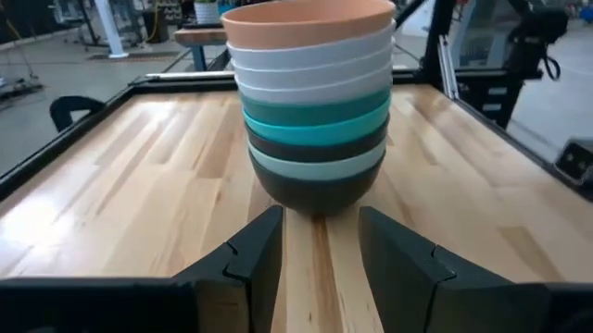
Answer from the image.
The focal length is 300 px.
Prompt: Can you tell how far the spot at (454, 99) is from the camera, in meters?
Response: 0.659

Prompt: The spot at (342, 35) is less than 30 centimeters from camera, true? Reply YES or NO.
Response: YES

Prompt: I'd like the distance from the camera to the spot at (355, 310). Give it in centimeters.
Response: 24.9

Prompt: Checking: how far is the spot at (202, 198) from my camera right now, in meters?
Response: 0.381

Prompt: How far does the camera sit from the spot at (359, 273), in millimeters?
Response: 280

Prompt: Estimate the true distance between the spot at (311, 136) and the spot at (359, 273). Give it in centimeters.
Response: 13.6

